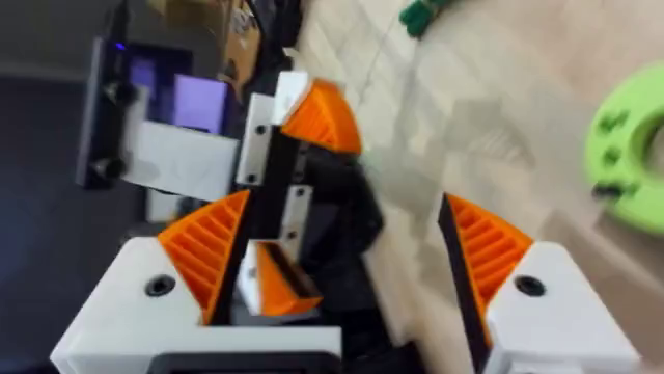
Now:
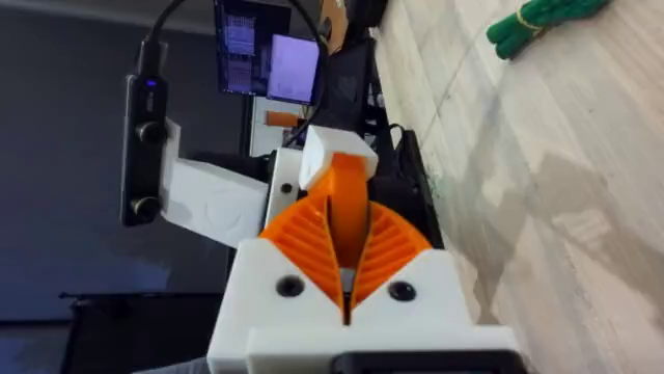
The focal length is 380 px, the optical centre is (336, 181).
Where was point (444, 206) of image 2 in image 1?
[376, 174]
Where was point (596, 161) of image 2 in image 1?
[492, 91]
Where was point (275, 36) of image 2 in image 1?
[177, 77]
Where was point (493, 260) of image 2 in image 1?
[424, 201]
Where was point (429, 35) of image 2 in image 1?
[345, 40]
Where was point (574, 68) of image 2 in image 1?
[467, 31]
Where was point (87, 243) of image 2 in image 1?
out of view
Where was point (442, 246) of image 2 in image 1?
[379, 208]
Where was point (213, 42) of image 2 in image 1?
hidden
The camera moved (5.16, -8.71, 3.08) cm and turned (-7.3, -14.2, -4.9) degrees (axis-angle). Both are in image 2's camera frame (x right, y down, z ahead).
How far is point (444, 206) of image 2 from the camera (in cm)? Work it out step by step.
Same point in image 1: (376, 174)
Lens distortion: small
Without the rotation = (376, 174) rotated by (7.3, 14.2, 4.9) degrees = (480, 131)
Shift in y = 131 - 206 = -75 px
Pixels from centre = 131 - 181 = -50 px
Depth = (focal length * move down - pixels from centre * move ahead) / shift = (380 * (-8.71) - (-50) * 3.08) / (-75) = (-3309.8 - (-154)) / (-75) = -3155.8 / (-75) = 42.1 cm
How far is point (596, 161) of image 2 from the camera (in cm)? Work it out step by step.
Same point in image 1: (492, 91)
Lens distortion: small
Without the rotation = (492, 91) rotated by (7.3, 14.2, 4.9) degrees = (639, 40)
Shift in y = 40 - 161 = -121 px
Pixels from centre = 40 - 181 = -141 px
Depth = (focal length * move down - pixels from centre * move ahead) / shift = (380 * (-8.71) - (-141) * 3.08) / (-121) = (-3309.8 - (-434.28)) / (-121) = -2875.52 / (-121) = 23.8 cm
